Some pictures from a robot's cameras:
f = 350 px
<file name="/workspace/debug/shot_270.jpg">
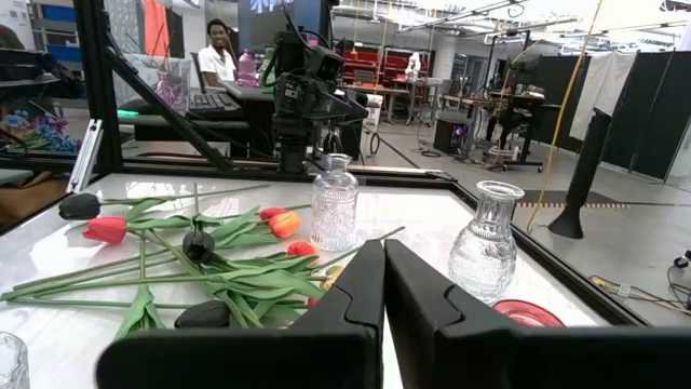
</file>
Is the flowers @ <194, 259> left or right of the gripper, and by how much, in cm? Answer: Left 18.8 centimeters
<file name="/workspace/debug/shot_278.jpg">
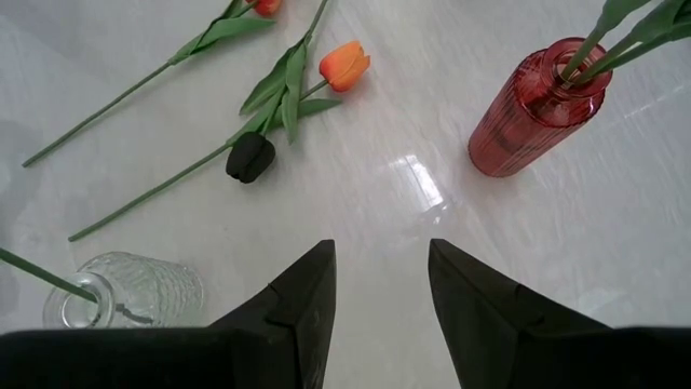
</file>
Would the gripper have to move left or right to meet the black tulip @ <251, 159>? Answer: Left
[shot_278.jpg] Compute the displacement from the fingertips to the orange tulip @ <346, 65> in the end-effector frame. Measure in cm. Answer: Left 1.5 centimeters; up 5.6 centimeters; forward 23.1 centimeters
